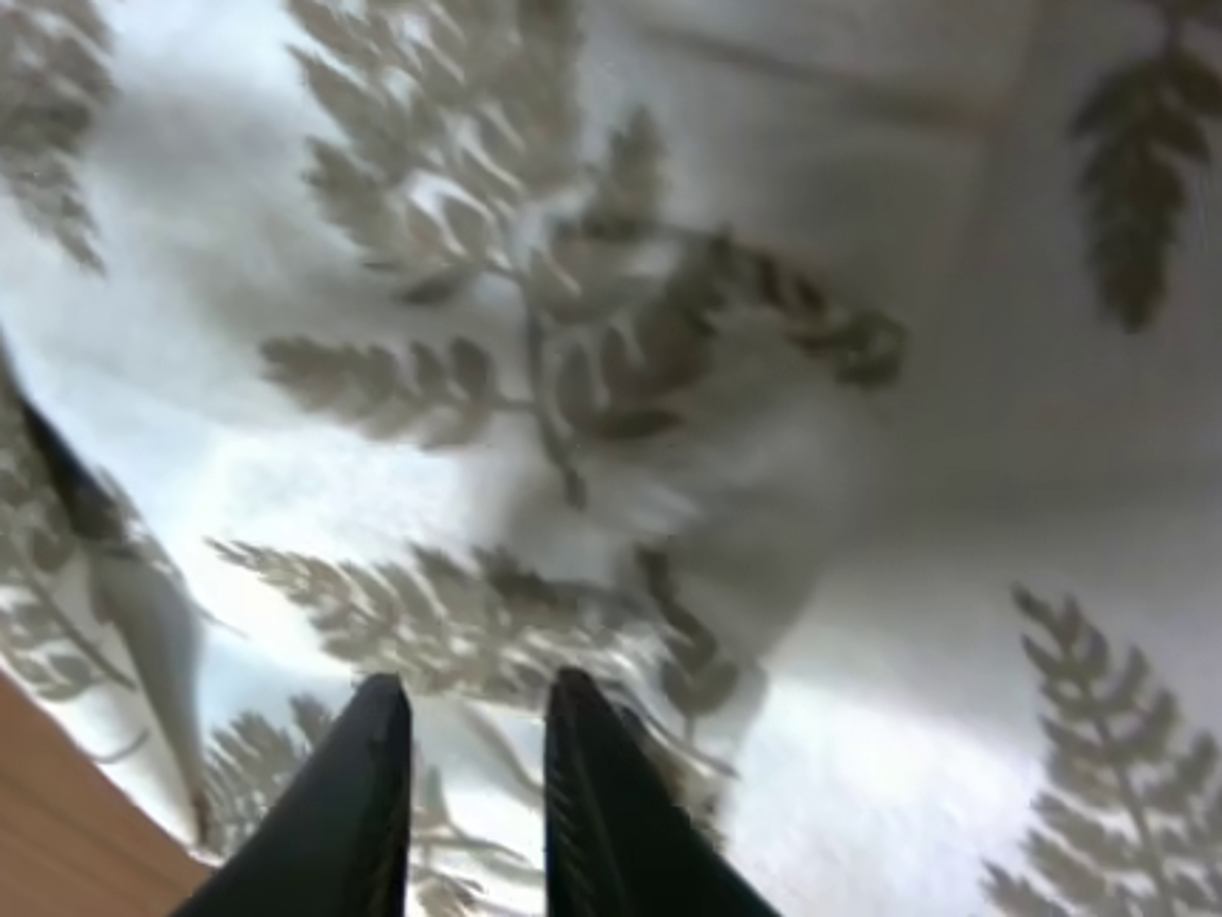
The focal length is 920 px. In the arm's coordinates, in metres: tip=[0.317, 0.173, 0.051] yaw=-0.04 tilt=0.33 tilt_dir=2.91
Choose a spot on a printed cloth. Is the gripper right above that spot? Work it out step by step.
Printed cloth: pixel (714, 326)
Going straight down, the gripper lands at: (585, 525)
Gap right in the image ≈ 0.016 m
Gap up in the image ≈ 0.032 m
Image right, in the arm's axes = (cos(yaw), sin(yaw)) = (cos(-0.04), sin(-0.04)) = (0.999, -0.040)
Image up, in the arm's axes = (-sin(yaw), cos(yaw)) = (0.040, 0.999)
Move = gap right * image right + gap up * image up = 0.016 * (0.999, -0.040) + 0.032 * (0.040, 0.999) = (0.017, 0.031) m
Goal = tip + move = (0.317, 0.173) + (0.017, 0.031) = (0.334, 0.204) m
Length of the move = sqrt(0.017^2 + 0.031^2) = 0.035 m
Lined up (within 0.02 m)? 0.035 >= 0.02, so no
